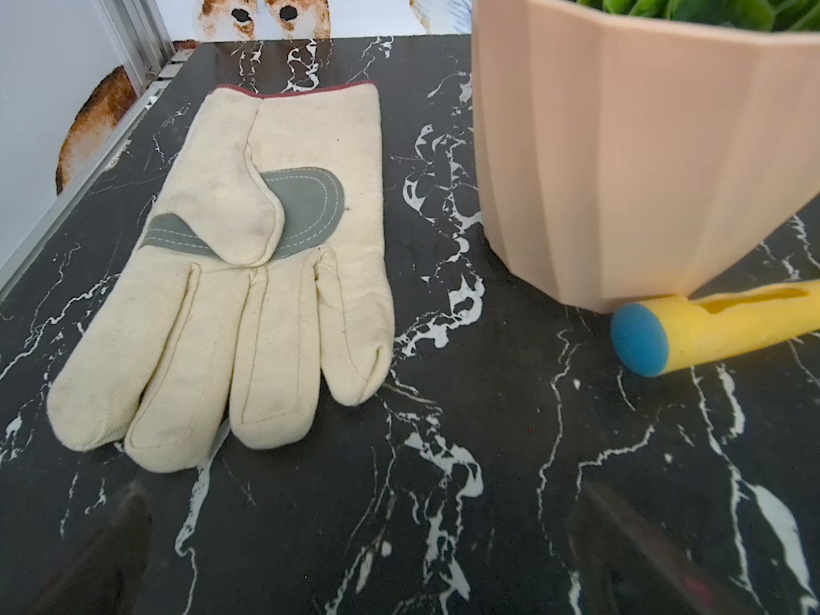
to avoid bumping into the cream work glove, should the gripper go left or right?
A) right B) left
A

What horizontal direction, left or right, takes the yellow toy shovel to the cream work glove in this picture?
A) right B) left
B

